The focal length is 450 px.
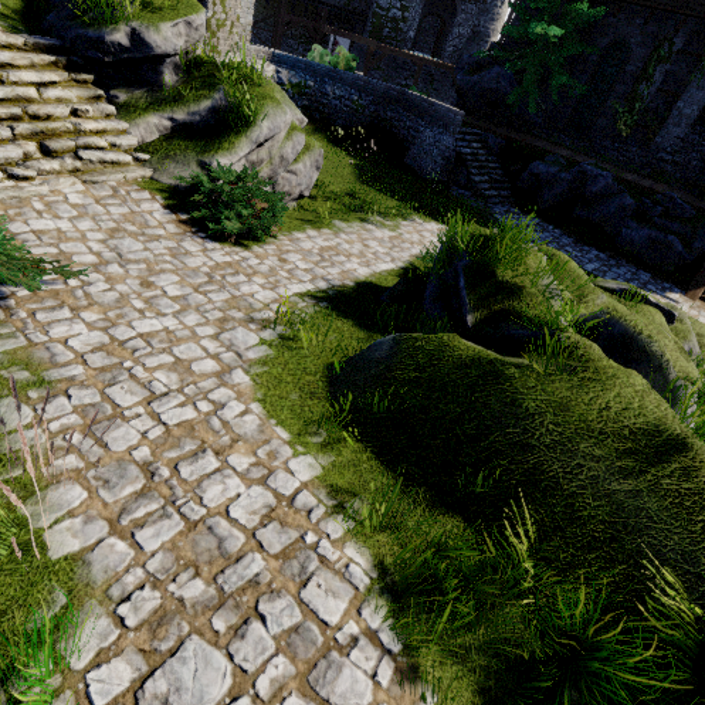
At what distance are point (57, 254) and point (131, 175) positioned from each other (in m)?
2.99

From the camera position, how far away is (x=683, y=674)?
3496 mm

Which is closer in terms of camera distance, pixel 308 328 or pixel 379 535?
pixel 379 535

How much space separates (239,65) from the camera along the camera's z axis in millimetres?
10759

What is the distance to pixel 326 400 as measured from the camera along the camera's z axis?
5.50 m

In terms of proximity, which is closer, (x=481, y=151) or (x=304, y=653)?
(x=304, y=653)

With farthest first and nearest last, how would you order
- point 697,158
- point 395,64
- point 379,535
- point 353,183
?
point 395,64, point 697,158, point 353,183, point 379,535

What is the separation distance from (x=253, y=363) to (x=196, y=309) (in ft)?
4.31

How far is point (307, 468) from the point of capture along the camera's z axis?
4.46m

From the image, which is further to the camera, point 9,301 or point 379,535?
point 9,301

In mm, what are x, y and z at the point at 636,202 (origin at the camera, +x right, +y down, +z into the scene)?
(10460, -5591, 17435)

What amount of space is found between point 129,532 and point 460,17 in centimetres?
4361

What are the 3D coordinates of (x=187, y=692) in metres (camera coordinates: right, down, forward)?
(-1.01, 2.08, 2.73)

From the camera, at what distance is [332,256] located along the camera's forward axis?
9394 millimetres

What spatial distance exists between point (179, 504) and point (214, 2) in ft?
54.7

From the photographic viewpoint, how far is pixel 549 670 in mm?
3585

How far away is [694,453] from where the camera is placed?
4494 millimetres

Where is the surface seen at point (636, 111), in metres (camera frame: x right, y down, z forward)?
(13.11, -11.23, 21.83)

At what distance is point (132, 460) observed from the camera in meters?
3.91

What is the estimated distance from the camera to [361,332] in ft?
23.2

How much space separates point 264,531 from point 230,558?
0.36m

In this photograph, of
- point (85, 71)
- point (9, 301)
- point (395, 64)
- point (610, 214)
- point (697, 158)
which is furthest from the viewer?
point (395, 64)

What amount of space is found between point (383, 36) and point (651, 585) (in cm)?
4179
